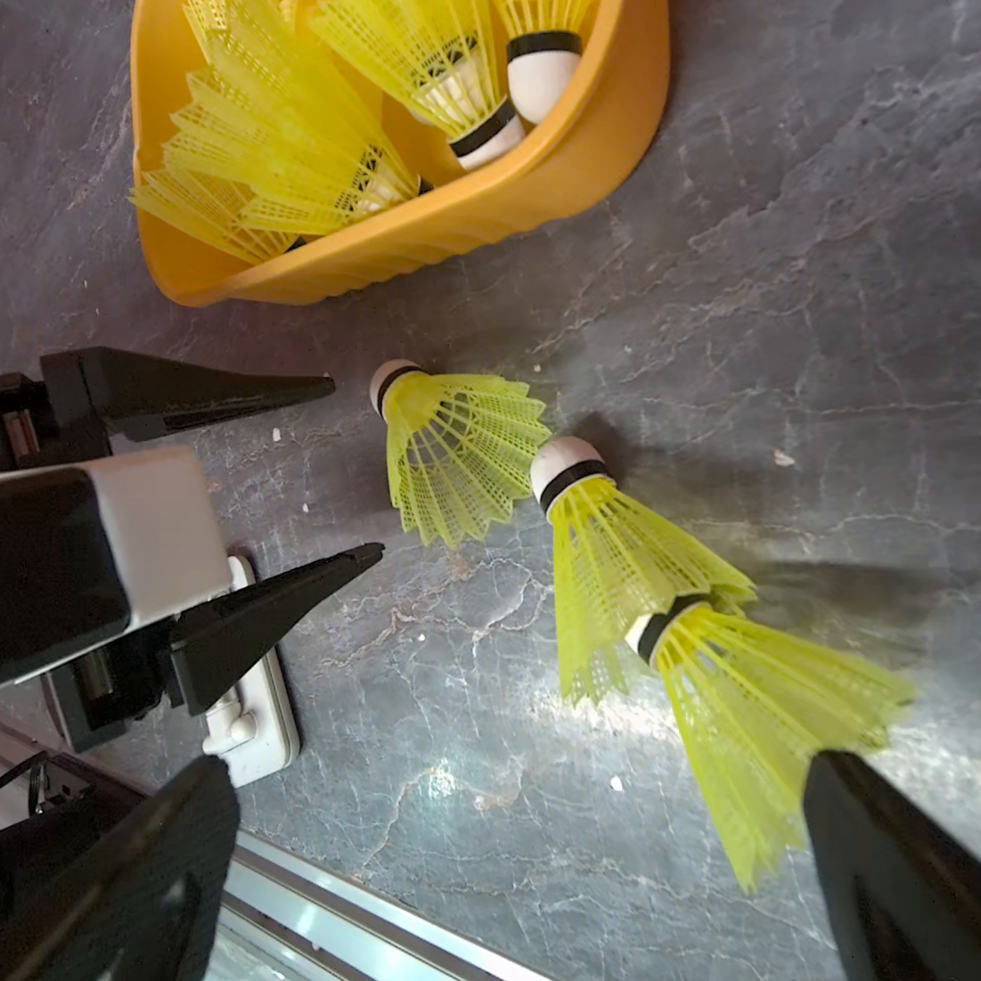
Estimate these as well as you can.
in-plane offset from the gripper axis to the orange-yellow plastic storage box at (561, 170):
Right: 0.011 m / up: 0.078 m
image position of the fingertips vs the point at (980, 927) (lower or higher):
Higher
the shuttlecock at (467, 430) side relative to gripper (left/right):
Left
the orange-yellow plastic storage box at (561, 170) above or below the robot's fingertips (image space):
Above
